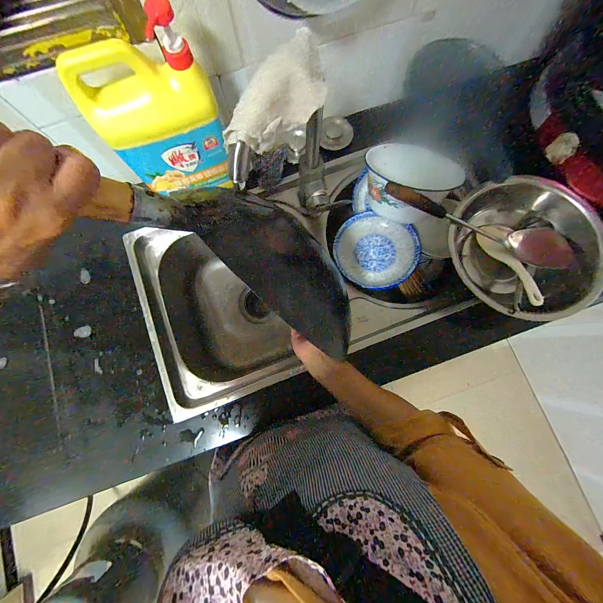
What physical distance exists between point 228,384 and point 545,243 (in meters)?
0.691

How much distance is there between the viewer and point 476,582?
0.155 meters

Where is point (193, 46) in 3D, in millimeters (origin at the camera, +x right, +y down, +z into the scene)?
(-162, -380, 390)

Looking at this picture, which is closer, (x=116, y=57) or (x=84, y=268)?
(x=116, y=57)

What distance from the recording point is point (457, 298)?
0.483 meters

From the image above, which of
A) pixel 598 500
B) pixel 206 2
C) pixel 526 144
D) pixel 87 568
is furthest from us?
pixel 598 500

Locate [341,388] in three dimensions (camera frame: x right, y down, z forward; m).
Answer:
(0.064, 0.142, 0.425)

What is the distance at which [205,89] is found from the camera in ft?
1.231

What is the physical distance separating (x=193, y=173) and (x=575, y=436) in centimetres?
114.3

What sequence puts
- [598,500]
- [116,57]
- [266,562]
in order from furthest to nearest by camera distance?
[598,500]
[116,57]
[266,562]

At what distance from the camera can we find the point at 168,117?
38.3 centimetres

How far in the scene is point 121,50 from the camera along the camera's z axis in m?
0.319

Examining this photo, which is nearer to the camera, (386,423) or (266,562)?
(266,562)

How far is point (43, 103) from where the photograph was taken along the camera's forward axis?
41.3cm

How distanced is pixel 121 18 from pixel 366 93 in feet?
1.448

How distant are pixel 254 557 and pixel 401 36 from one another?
0.760 metres

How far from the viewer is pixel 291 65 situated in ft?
0.789

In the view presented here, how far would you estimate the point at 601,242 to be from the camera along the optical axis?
0.445 m

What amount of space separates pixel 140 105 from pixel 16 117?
203 millimetres

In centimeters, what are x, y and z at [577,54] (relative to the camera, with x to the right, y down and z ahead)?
(45.8, -40.9, 43.4)

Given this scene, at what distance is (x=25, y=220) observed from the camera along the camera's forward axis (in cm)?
14.3

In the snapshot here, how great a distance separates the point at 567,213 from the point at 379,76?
17.62 inches

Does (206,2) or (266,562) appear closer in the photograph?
(266,562)
